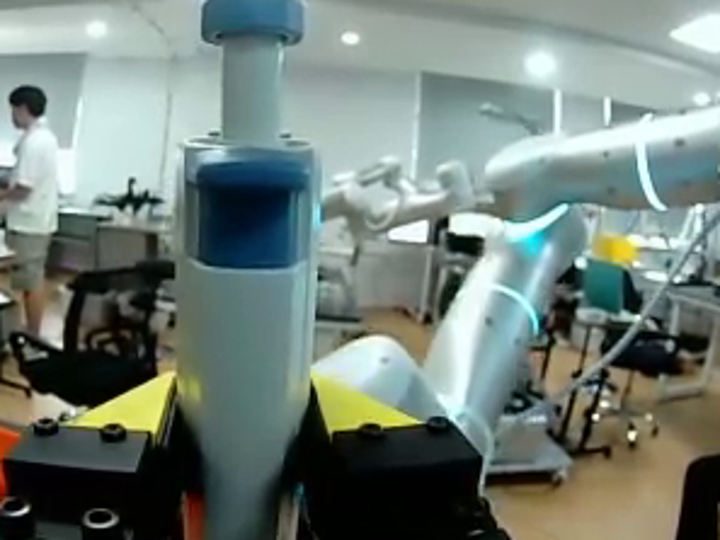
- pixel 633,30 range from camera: 338 centimetres
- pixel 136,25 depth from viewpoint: 378 centimetres
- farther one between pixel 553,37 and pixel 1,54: Pixel 1,54
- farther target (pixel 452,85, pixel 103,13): Pixel 452,85
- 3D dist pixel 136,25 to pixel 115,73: 107 centimetres
